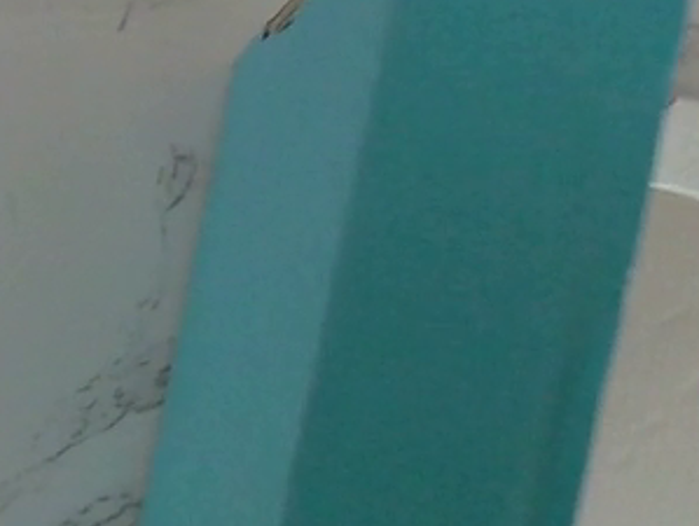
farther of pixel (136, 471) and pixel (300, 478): pixel (136, 471)
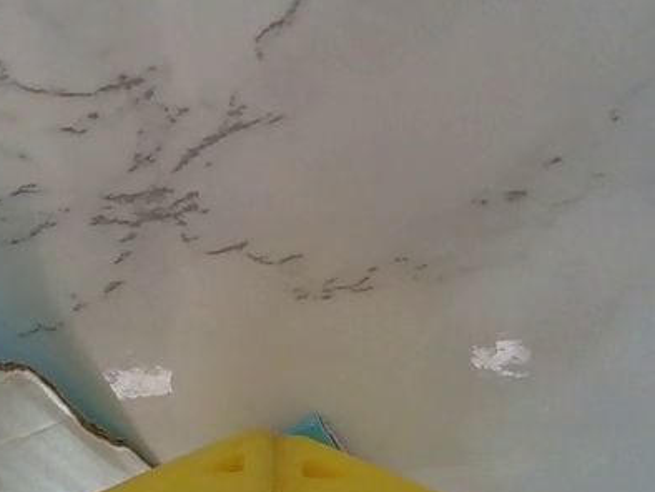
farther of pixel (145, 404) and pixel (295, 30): pixel (145, 404)
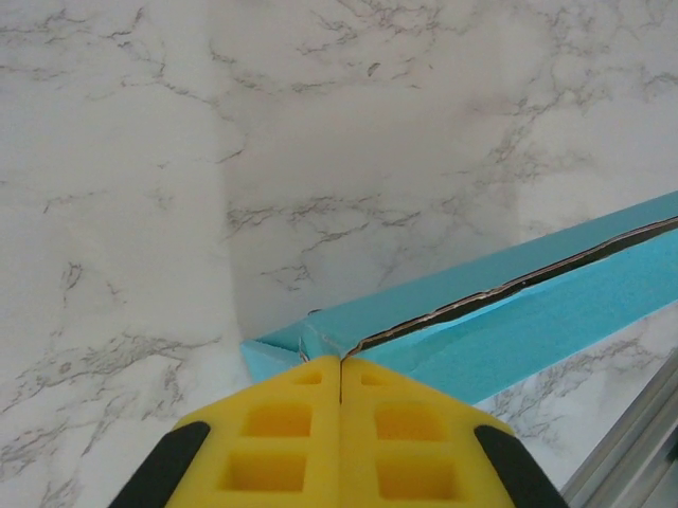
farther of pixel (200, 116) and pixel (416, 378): pixel (200, 116)
